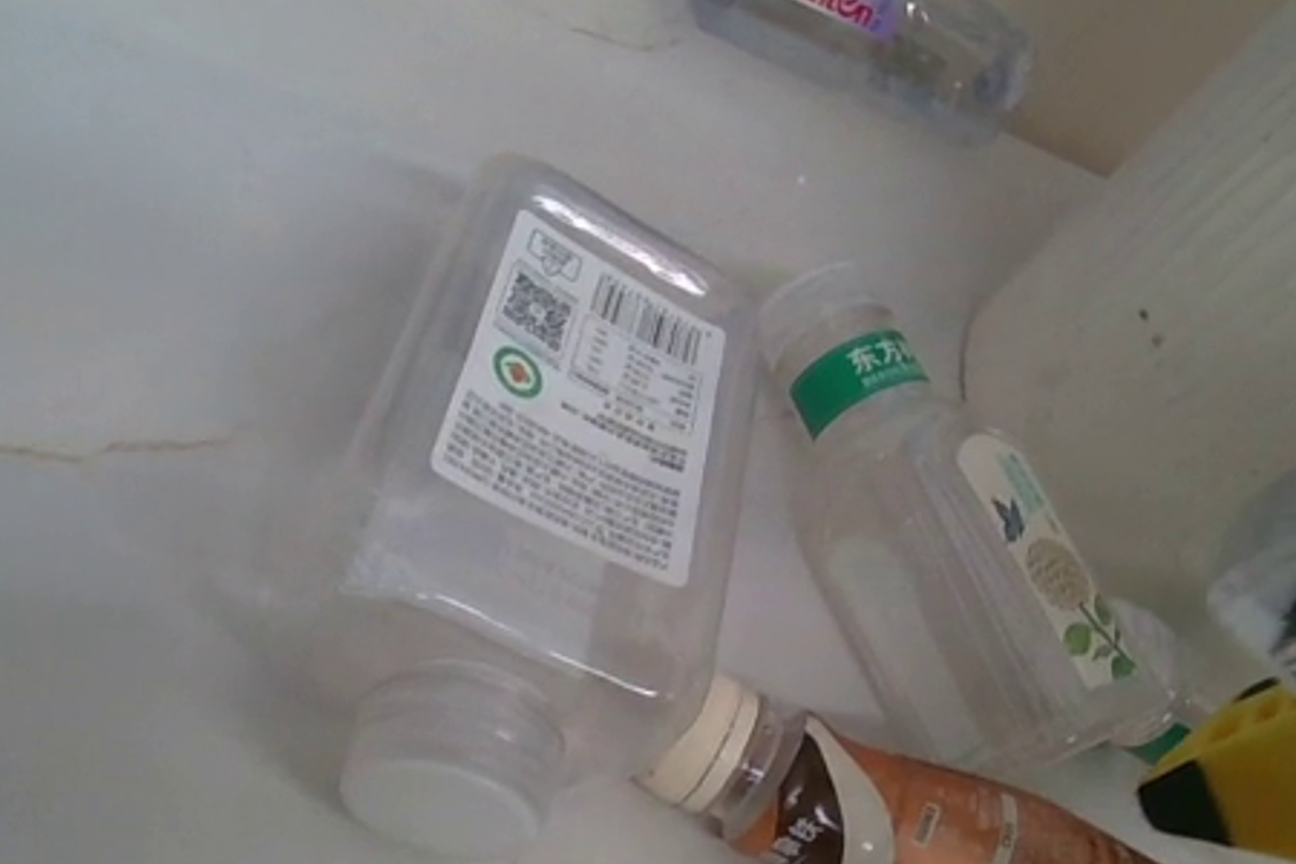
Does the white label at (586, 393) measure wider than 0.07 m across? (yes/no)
no
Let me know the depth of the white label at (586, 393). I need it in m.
0.255
